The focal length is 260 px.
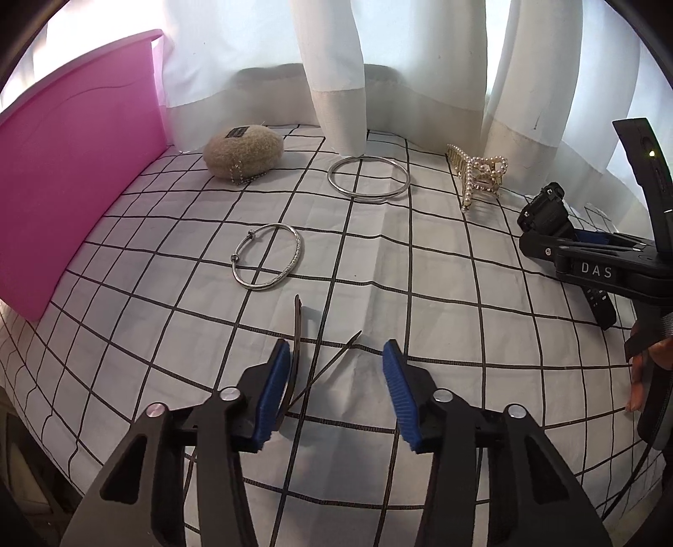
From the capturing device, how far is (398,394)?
8.6 centimetres

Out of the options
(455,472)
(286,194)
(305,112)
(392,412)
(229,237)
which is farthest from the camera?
(305,112)

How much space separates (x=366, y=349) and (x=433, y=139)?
0.808 ft

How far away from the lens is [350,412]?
11.0 cm

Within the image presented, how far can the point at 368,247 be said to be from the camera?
16.9 centimetres

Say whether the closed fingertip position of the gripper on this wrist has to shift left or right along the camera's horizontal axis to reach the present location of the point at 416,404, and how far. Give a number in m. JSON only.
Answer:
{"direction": "right", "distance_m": 0.026}

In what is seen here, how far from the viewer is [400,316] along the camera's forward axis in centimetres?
14.1

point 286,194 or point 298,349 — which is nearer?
point 298,349

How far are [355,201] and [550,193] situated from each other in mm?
163

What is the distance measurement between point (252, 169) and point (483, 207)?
213mm

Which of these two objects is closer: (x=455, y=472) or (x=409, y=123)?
(x=455, y=472)

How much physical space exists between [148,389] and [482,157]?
1.162ft

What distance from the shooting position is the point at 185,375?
11.7cm

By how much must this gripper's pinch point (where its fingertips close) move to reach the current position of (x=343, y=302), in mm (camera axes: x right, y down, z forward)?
(4, -23, 14)

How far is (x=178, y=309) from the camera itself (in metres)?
0.140

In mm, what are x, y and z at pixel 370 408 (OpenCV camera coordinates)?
(16, 61, 112)

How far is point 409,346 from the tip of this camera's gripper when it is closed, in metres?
0.039

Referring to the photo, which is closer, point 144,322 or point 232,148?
point 144,322

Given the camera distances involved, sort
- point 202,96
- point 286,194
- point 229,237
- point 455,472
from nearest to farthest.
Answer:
point 455,472, point 229,237, point 286,194, point 202,96

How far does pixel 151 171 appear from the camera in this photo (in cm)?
24.6

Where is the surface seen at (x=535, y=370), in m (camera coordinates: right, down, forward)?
(0.124, 0.056, 0.118)

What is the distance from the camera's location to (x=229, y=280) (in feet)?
0.502

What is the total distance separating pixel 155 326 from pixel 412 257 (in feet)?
0.572

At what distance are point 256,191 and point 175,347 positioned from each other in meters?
0.143

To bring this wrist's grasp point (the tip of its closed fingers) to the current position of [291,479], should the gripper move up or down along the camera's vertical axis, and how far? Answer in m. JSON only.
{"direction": "down", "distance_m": 0.055}

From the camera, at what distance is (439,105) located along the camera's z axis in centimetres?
20.3

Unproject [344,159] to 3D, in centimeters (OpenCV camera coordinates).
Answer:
(0.8, -11.9, 23.2)
